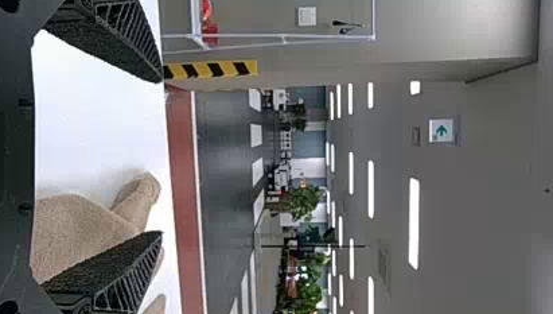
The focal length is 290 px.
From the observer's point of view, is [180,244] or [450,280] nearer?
[180,244]

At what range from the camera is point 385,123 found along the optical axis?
5375mm

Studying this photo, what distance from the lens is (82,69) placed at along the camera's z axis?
387mm

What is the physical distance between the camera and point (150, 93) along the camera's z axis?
552 mm

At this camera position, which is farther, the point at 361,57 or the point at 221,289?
the point at 221,289

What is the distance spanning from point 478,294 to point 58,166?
133.43 inches

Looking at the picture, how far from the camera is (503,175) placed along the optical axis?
2290mm

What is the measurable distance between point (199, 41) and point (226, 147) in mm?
2848

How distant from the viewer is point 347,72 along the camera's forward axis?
2233mm

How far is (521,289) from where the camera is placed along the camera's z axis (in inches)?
84.16

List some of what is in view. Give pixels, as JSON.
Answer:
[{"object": "towel", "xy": [81, 232]}]

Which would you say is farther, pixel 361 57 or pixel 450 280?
pixel 450 280

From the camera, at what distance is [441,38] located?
1952 millimetres

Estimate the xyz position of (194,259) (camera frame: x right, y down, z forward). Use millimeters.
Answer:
(-861, 1074, 3058)

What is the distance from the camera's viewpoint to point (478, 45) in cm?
193.7

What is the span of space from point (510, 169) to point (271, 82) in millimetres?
2027

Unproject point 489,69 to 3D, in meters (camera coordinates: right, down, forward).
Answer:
(1.647, -0.678, 2.221)

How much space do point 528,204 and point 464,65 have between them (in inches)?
43.04
